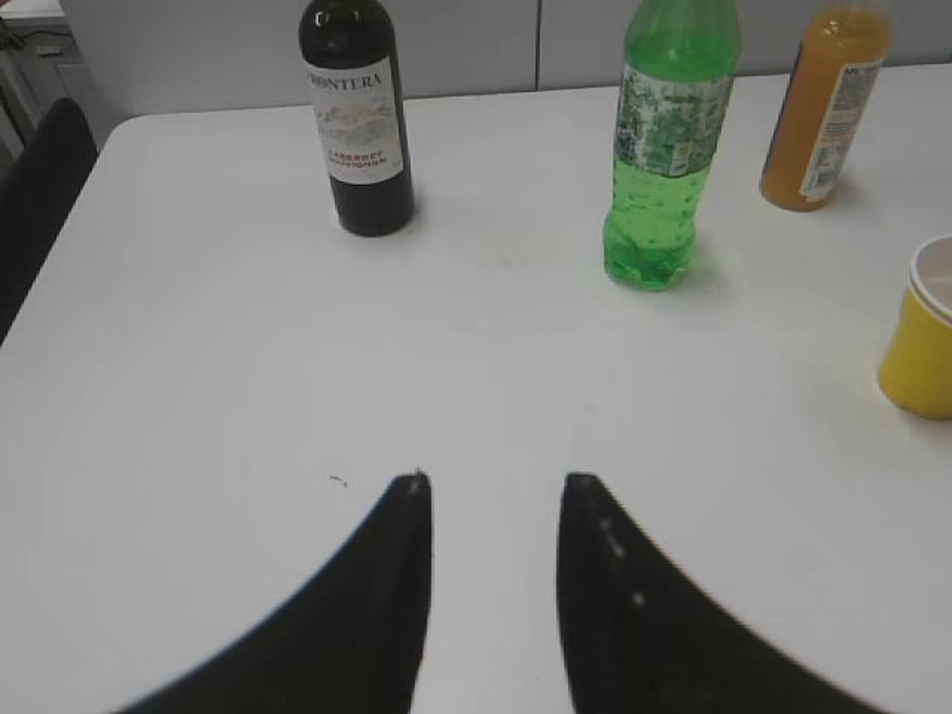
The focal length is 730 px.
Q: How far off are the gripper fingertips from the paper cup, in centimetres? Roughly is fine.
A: 37cm.
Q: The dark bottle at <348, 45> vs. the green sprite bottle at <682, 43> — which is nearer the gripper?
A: The green sprite bottle.
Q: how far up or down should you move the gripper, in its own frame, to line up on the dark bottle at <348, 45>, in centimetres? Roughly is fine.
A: 8cm up.
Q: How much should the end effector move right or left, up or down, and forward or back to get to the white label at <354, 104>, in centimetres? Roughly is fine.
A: 9cm left, 5cm up and 40cm forward.
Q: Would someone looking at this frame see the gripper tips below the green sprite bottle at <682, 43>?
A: Yes.
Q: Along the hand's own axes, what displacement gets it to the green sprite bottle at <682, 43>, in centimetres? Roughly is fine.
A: 10cm right, 8cm up and 31cm forward.
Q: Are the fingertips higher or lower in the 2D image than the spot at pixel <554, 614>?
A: Higher.
